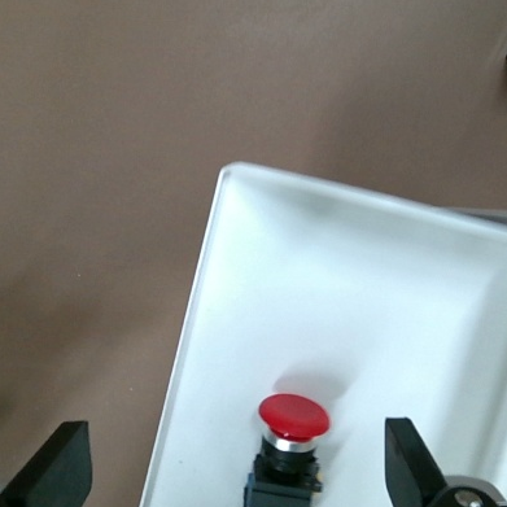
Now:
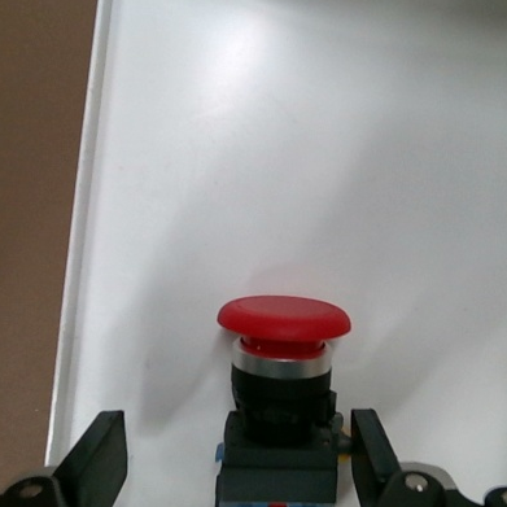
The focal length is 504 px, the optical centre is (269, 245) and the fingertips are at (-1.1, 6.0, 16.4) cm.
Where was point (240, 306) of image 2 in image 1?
[270, 407]
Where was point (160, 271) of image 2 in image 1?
[225, 373]
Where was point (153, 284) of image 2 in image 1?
[220, 379]
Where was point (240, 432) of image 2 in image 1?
[262, 470]
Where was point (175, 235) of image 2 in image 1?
[236, 354]
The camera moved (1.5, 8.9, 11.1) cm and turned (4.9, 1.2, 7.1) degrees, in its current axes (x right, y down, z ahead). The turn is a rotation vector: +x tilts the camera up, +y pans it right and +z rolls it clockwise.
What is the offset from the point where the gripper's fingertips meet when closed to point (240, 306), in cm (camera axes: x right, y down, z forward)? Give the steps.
In image 1: (270, 407)
Lens distortion: small
With the camera's turn undone = (270, 407) rotated by (-4.9, -1.2, -7.1) degrees = (283, 455)
Shift in y = 455 - 306 = 149 px
Pixels from centre = 455 - 245 = 210 px
Depth = (focal length · move down - pixels from centre · move ahead) / shift = (504 · 8.9 - 210 · 11.1) / 149 = (4485.6 - 2331) / 149 = 2154.6 / 149 = 14.5 cm
Right of the camera = (x - centre x) · depth / focal length = (240 - 269) · 14.5 / 504 = -0.8 cm
Down from the camera = (y - centre y) · depth / focal length = (306 - 245) · 14.5 / 504 = 1.8 cm
Offset = (right, down, depth) - fingertips = (-0.8, 1.8, 14.5) - (-1.1, 6.0, 16.4) = (0.3, -4.2, -1.9) cm
Between the fingers? no
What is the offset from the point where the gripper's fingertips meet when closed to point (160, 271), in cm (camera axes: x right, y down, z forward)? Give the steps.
In image 1: (225, 373)
Lens distortion: small
With the camera's turn undone = (225, 373) rotated by (-4.9, -1.2, -7.1) degrees = (232, 425)
Shift in y = 425 - 271 = 154 px
Pixels from centre = 425 - 245 = 180 px
Depth = (focal length · move down - pixels from centre · move ahead) / shift = (504 · 8.9 - 180 · 11.1) / 154 = (4485.6 - 1998) / 154 = 2487.6 / 154 = 16.2 cm
Right of the camera = (x - centre x) · depth / focal length = (160 - 269) · 16.2 / 504 = -3.5 cm
Down from the camera = (y - centre y) · depth / focal length = (271 - 245) · 16.2 / 504 = 0.8 cm
Offset = (right, down, depth) - fingertips = (-3.5, 0.8, 16.2) - (-1.1, 6.0, 16.4) = (-2.4, -5.2, -0.2) cm
Between the fingers? no
